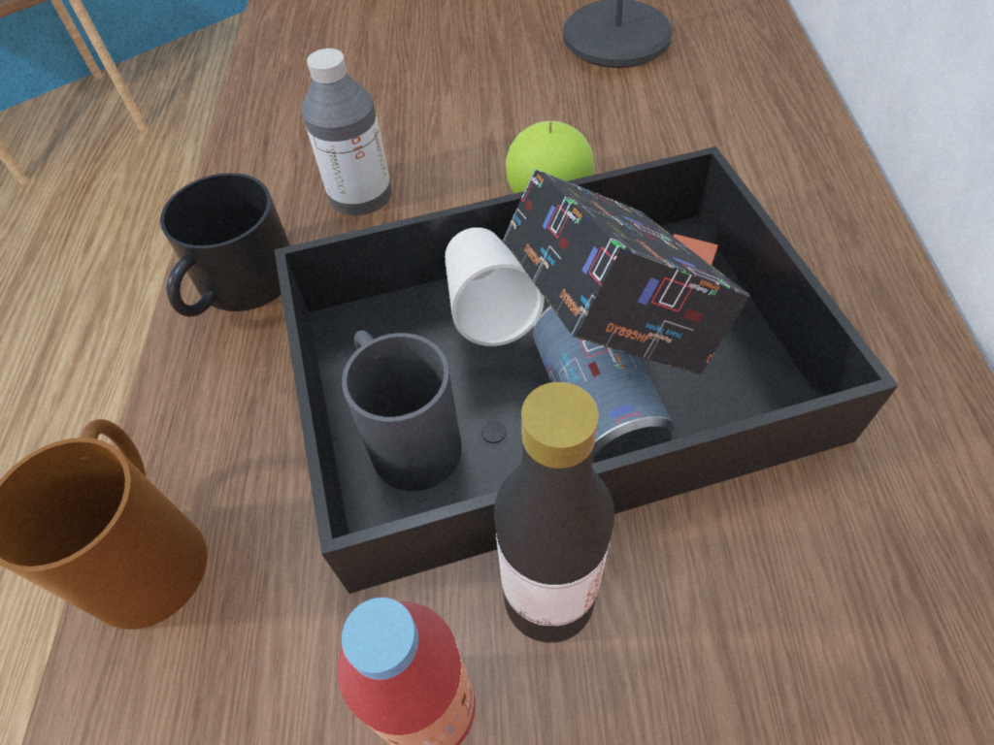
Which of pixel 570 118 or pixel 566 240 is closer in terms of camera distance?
pixel 566 240

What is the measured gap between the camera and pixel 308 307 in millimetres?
603

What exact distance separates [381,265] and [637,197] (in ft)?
0.753

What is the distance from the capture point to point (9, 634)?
52.35 inches

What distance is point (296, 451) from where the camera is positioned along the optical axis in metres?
0.533

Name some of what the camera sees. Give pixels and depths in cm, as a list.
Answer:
- cup [492, 293]: 57.9 cm

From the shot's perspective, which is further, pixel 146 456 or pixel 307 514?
pixel 146 456

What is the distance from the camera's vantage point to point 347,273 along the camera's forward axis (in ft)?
1.917

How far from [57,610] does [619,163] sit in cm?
134.8

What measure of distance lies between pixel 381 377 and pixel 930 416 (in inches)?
16.14

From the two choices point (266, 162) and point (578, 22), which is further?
point (578, 22)

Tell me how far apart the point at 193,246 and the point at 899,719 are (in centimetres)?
58.4

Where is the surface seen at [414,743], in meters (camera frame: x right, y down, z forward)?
(-0.042, 0.187, 0.352)

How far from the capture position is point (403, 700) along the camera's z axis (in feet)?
1.001

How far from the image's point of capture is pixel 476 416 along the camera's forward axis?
21.27 inches

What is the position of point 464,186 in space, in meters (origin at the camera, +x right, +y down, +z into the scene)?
(-0.032, -0.185, 0.697)

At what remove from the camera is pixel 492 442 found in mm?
525

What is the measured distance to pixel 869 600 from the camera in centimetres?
45.2
